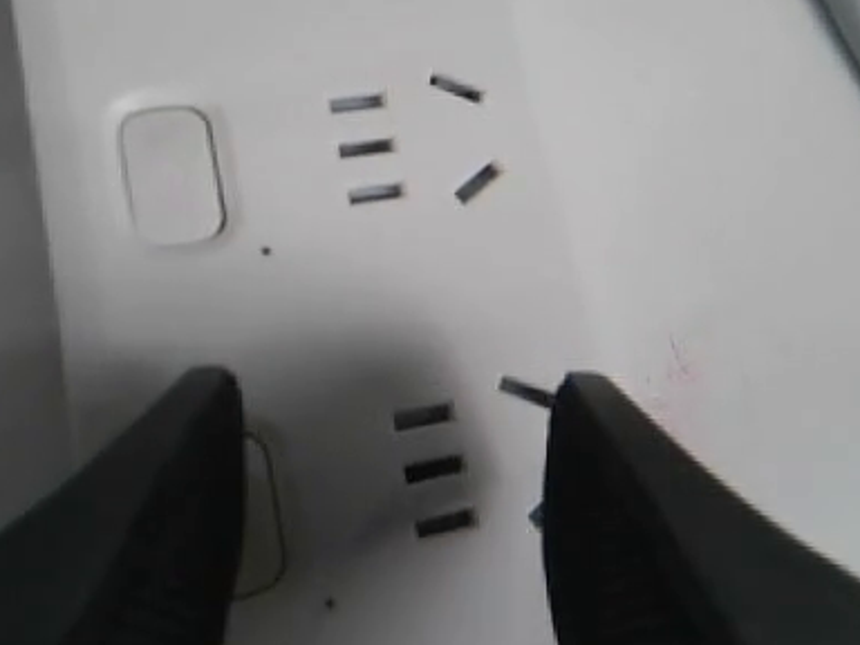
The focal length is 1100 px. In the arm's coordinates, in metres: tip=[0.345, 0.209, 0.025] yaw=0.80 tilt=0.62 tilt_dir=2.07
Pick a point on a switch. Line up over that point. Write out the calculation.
Switch: pixel (260, 522)
Going straight down, the gripper lands at: (366, 503)
Gap right in the picture ≈ -0.013 m
Gap up in the picture ≈ -0.003 m
Picture right, in the arm's axes = (cos(yaw), sin(yaw)) = (cos(0.80), sin(0.80)) = (0.697, 0.717)
Picture up, in the arm's axes = (-sin(yaw), cos(yaw)) = (-0.717, 0.697)
Move = gap right × picture right + gap up × picture up = -0.013 × (0.697, 0.717) + (-0.003) × (-0.717, 0.697) = (-0.007, -0.011) m
Target = tip + move = (0.345, 0.209) + (-0.007, -0.011) = (0.338, 0.198) m
Length of the move = √((-0.007)² + (-0.011)²) = 0.013 m
Lined up before the move (within 0.02 m)? 0.013 < 0.02, so yes
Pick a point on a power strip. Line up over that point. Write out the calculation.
Power strip: pixel (341, 272)
Going straight down, the gripper lands at: (366, 503)
Gap right in the picture ≈ -0.004 m
Gap up in the picture ≈ 0.028 m
Picture right, in the arm's axes = (cos(yaw), sin(yaw)) = (cos(0.80), sin(0.80)) = (0.697, 0.717)
Picture up, in the arm's axes = (-sin(yaw), cos(yaw)) = (-0.717, 0.697)
Move = gap right × picture right + gap up × picture up = -0.004 × (0.697, 0.717) + 0.028 × (-0.717, 0.697) = (-0.023, 0.017) m
Target = tip + move = (0.345, 0.209) + (-0.023, 0.017) = (0.322, 0.226) m
Length of the move = √((-0.023)² + 0.017²) = 0.029 m
Lined up before the move (within 0.02 m)? 0.029 ≥ 0.02, so no
